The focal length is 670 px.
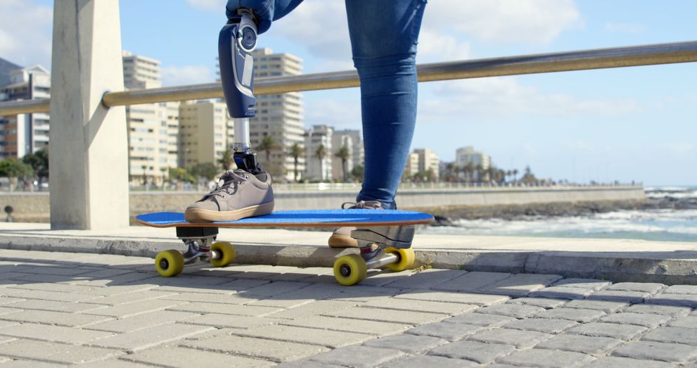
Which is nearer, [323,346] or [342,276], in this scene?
[323,346]

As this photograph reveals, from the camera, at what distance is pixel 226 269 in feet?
10.3

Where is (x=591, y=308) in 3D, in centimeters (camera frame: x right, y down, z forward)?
(74, 38, 203)

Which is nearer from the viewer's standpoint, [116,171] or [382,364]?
[382,364]

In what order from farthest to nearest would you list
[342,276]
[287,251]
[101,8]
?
[101,8] > [287,251] > [342,276]

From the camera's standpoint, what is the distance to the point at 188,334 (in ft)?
5.97

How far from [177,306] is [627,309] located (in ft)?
4.70

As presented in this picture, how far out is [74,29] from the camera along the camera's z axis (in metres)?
5.01

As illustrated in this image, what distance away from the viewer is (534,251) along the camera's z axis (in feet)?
9.08

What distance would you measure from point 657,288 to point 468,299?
26.7 inches

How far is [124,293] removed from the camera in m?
2.53

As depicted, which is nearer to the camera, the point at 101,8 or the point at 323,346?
the point at 323,346

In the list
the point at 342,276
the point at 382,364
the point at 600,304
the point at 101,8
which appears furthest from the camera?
the point at 101,8

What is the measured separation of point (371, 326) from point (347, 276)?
2.22 ft

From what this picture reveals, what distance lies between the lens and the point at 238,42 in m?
2.60

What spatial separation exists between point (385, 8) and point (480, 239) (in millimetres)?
1381

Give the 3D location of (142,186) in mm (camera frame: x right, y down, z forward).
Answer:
(-21611, 292, 70288)

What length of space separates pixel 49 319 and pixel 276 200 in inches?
2152

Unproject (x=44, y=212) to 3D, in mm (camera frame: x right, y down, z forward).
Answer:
(-22271, 2060, 49215)

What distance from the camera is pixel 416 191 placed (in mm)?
72503

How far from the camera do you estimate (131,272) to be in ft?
10.2

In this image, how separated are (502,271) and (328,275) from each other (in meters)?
0.72

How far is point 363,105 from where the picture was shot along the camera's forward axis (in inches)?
120
